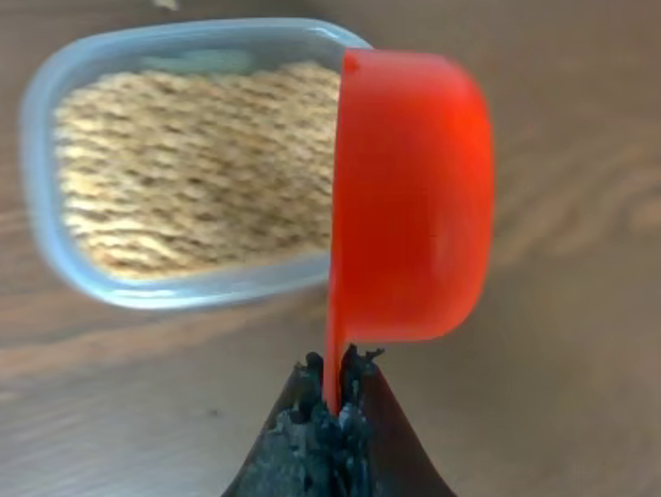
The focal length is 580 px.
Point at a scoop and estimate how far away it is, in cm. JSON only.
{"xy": [410, 230], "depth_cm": 9.3}
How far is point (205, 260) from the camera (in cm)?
25.0
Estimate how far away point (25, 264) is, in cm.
28.0
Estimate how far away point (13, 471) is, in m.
0.258
